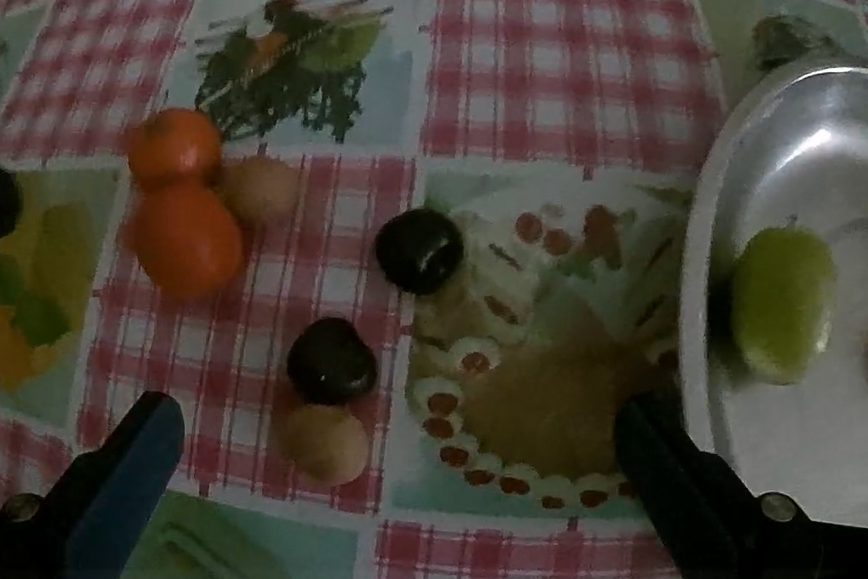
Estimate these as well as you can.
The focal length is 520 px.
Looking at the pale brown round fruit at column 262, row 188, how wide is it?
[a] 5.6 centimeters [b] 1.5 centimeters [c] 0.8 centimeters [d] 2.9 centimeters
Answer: [d]
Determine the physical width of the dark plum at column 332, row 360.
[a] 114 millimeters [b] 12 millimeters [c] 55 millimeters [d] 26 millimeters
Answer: [d]
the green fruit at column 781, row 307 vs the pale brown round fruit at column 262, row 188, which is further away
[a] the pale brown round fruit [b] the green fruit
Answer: [a]
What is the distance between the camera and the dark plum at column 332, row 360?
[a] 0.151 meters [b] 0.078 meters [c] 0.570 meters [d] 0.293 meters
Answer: [a]
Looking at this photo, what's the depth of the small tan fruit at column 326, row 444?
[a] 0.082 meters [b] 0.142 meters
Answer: [b]
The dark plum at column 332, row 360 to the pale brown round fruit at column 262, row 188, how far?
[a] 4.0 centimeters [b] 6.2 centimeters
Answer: [b]
